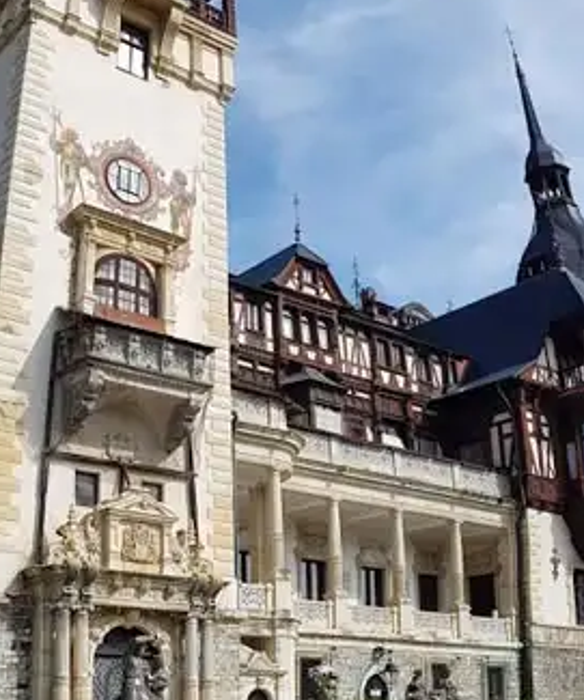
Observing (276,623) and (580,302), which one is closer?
(276,623)

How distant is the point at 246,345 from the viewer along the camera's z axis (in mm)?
37479

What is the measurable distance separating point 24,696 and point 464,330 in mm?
28070

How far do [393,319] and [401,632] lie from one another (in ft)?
56.4

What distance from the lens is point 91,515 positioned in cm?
2579

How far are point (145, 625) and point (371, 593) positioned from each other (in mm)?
14768

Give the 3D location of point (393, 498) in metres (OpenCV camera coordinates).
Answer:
(3.23, 4.75, 36.95)

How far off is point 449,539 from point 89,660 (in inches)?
694

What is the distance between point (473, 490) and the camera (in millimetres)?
39143

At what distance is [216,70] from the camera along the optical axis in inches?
1310

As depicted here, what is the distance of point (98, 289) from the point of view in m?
28.5

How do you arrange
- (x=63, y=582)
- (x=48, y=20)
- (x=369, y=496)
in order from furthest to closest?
(x=369, y=496), (x=48, y=20), (x=63, y=582)

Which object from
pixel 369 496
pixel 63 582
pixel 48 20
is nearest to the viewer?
pixel 63 582

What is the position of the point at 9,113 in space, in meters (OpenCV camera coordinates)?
(-7.34, -6.15, 28.34)

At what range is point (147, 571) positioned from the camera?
26.0 metres

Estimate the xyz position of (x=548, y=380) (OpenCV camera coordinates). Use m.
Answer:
(9.47, 1.06, 42.44)

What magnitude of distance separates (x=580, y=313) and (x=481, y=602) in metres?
11.3

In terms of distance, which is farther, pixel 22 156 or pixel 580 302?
pixel 580 302

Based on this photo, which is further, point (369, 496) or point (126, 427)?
point (369, 496)

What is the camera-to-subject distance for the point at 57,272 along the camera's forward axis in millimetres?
27557

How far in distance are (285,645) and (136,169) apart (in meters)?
13.4

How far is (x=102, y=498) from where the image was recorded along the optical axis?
2665cm

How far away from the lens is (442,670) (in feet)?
119
